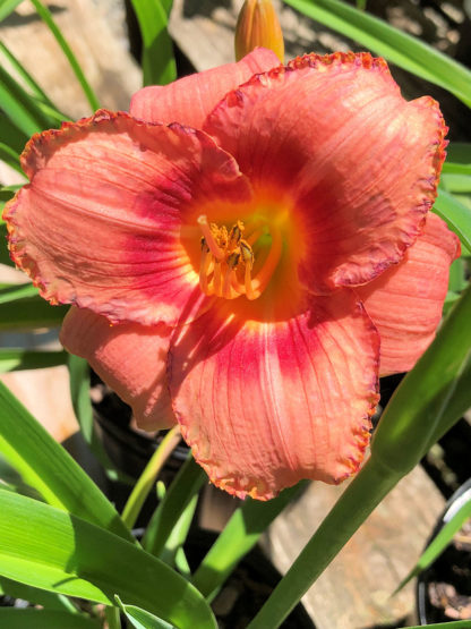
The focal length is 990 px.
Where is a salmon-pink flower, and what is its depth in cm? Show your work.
Position in the image: (247, 256)
Edge pixels: (53, 130), (410, 365)
Size in pixels = sqrt((410 - 53)^2 + (365 - 130)^2) = 427 px
True size: about 12.4 cm
Depth = focal length * true size / size in pixels = 990 * 12.4 / 427 = 28.7 cm
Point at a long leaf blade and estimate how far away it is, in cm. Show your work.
Position in the image: (239, 540)
Edge pixels: (197, 587), (299, 483)
Size in pixels = sqrt((299 - 197)^2 + (587 - 483)^2) = 146 px
True size: about 4.9 cm
Depth = focal length * true size / size in pixels = 990 * 4.9 / 146 = 33.2 cm
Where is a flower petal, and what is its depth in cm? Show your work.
Position in the image: (118, 215)
Edge pixels: (18, 265), (231, 159)
Size in pixels = sqrt((231 - 18)^2 + (265 - 159)^2) = 238 px
True size: about 7.0 cm
Depth = focal length * true size / size in pixels = 990 * 7.0 / 238 = 29.1 cm
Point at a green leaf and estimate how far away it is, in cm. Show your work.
Position in the image: (87, 415)
Edge pixels: (69, 354), (111, 479)
Size in pixels = sqrt((111 - 69)^2 + (479 - 354)^2) = 132 px
True size: about 5.2 cm
Depth = focal length * true size / size in pixels = 990 * 5.2 / 132 = 39.0 cm
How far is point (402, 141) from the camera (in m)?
0.271
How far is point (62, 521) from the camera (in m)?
0.288
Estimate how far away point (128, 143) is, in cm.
28.4
